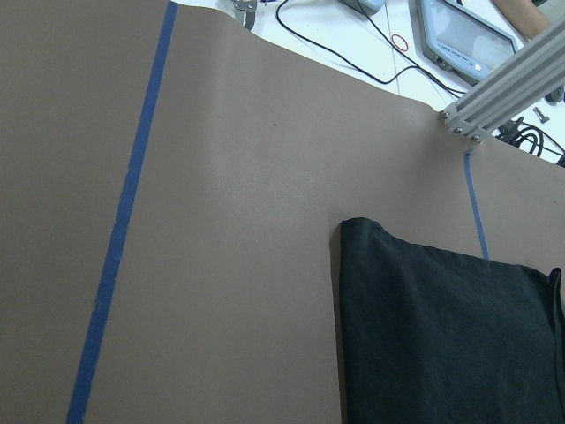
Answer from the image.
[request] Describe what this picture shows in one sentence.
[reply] A dark piece of cloth lies on a brown tabletop marked with blue lines, with cables, a grey device and a metal frame piece on a white surface beyond the table's edge.
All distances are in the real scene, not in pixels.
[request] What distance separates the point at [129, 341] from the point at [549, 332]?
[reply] 44.8 cm
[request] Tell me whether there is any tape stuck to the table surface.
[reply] Yes, there are strips of tape on the table.
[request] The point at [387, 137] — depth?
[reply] About 48.8 cm from the camera.
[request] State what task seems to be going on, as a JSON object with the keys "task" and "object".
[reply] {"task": "folding or handling fabric", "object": "dark cloth"}
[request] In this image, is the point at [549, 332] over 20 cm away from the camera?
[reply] Yes
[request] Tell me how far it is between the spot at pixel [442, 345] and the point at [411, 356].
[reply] I get 4.3 cm.
